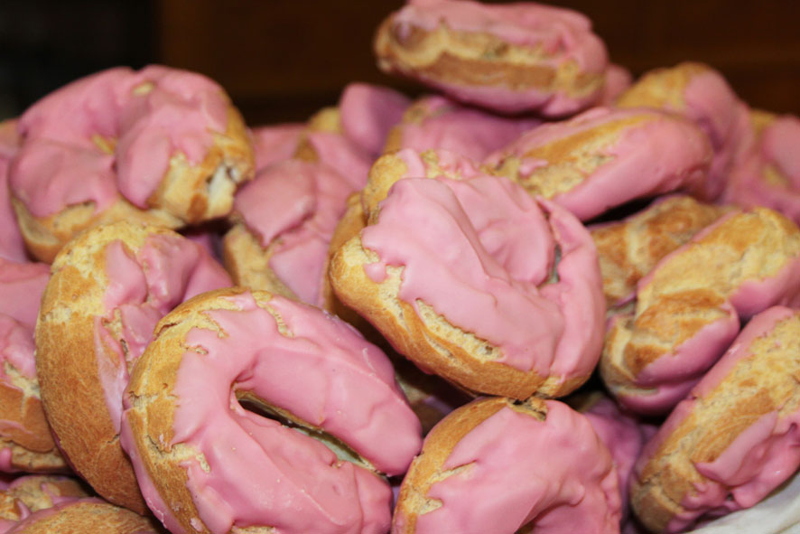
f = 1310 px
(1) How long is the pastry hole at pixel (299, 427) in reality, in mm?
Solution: I'd guess 43 mm.
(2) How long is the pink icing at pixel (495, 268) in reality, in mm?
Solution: I'd guess 72 mm.
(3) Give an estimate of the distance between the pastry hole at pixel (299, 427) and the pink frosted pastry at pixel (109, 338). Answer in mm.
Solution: Just about 58 mm.
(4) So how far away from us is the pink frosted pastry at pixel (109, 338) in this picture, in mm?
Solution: It's about 360 mm away.
